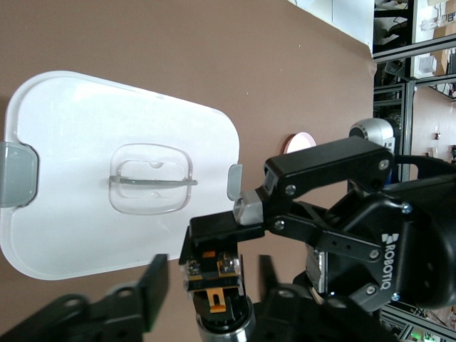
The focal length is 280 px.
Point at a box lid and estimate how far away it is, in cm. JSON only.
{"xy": [79, 179], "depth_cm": 31.6}
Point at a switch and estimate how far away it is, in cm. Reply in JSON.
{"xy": [214, 273], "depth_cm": 13.4}
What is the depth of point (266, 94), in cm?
76.2
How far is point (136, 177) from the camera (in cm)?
36.3
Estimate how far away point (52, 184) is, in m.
0.298
